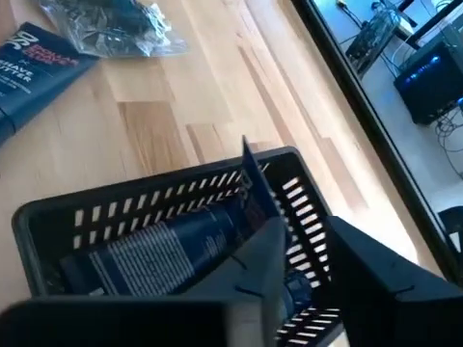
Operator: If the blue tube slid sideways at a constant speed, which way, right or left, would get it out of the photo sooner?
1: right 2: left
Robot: 2
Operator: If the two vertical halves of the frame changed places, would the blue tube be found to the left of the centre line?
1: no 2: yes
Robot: 1
